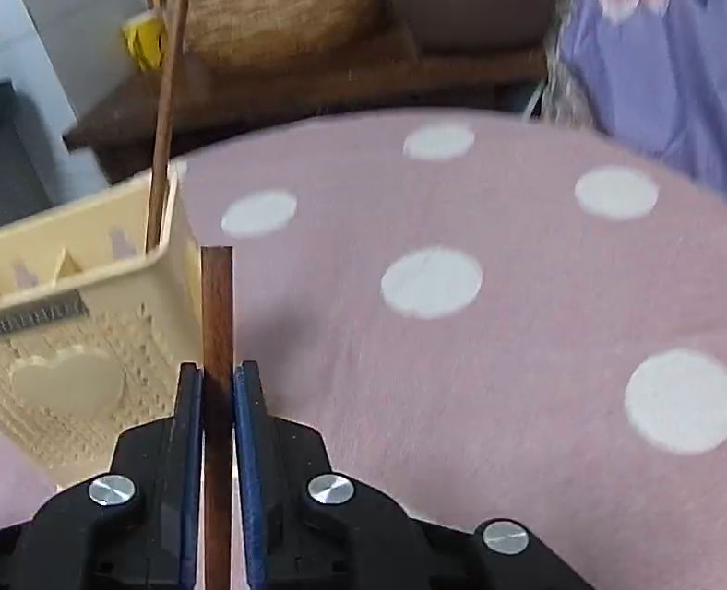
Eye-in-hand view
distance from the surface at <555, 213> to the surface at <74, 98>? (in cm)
86.7 cm.
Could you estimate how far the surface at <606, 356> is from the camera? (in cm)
31.5 cm.
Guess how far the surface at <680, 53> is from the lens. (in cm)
59.3 cm.
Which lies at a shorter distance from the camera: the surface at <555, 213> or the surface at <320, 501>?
The surface at <320, 501>.
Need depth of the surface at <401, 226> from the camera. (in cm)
45.0 cm.
